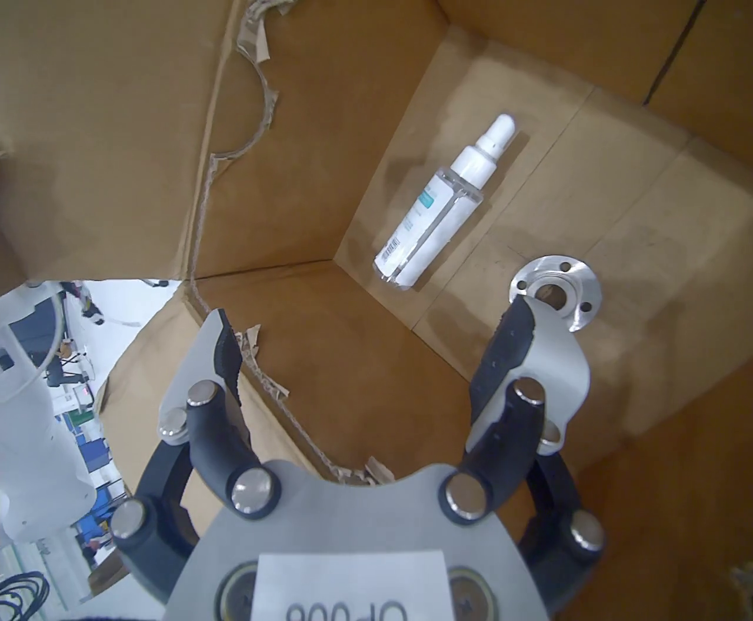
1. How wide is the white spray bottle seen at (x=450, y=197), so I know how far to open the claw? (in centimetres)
Approximately 3.6 centimetres.
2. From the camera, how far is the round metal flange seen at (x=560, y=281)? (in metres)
The camera is 0.185 metres from the round metal flange seen at (x=560, y=281).
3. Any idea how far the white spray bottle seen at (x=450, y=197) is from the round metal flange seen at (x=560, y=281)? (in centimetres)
Best guess: 9.4 centimetres.
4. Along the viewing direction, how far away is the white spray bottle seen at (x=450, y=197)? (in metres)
Approximately 0.186 metres.
